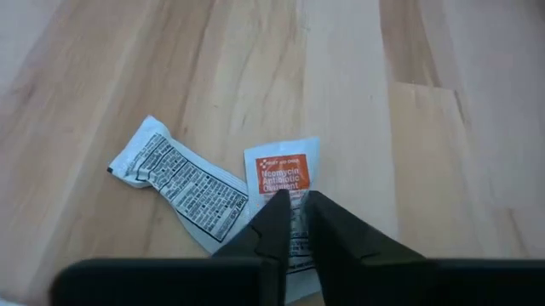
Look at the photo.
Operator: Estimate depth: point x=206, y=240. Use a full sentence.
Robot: The picture puts point x=206, y=240 at a depth of 10.1cm.
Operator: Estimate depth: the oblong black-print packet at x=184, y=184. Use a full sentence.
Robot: The picture puts the oblong black-print packet at x=184, y=184 at a depth of 10.9cm.
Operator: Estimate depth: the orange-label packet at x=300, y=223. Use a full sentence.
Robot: The picture puts the orange-label packet at x=300, y=223 at a depth of 10.2cm.
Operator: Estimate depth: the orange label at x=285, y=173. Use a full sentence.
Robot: The picture puts the orange label at x=285, y=173 at a depth of 11.1cm.
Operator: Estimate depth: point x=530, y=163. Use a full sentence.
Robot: The picture puts point x=530, y=163 at a depth of 12.8cm.
